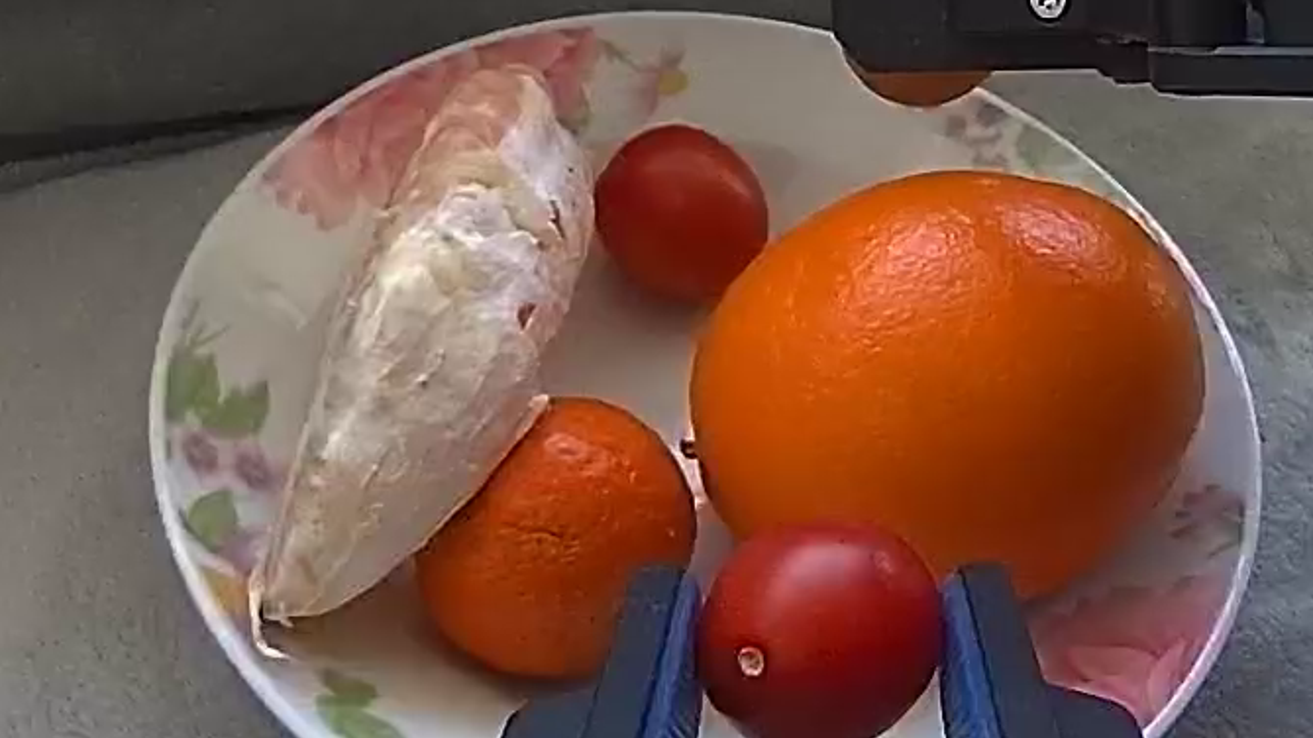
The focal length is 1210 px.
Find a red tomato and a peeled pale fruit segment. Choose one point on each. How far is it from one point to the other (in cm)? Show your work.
Red tomato: at (680, 212), depth ≈ 21.7 cm
Peeled pale fruit segment: at (434, 360), depth ≈ 14.1 cm
Gap in the image plane ≈ 3.1 cm
Depth gap = 21.7 - 14.1 = 7.6 cm
Distance = √(gap in the image plane² + depth gap²) = √(3.1² + 7.6²) = 8.2 cm
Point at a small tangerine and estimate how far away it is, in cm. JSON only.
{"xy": [556, 536], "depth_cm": 15.0}
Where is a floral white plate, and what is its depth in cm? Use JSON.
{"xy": [218, 340], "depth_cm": 17.6}
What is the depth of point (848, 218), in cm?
17.3
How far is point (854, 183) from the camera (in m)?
0.25
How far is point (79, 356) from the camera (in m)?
0.20
